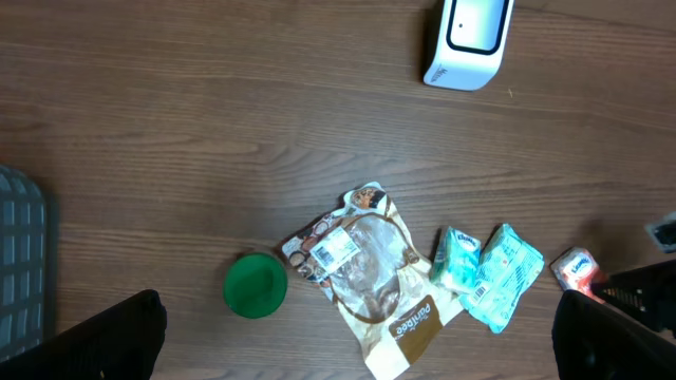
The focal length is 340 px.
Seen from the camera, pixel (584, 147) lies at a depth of 0.52 m.
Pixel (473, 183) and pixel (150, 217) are 0.43 m apart.
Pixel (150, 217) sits 0.42 m from the camera.
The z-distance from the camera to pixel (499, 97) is 0.50 m.
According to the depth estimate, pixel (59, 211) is 0.41 m from the camera.
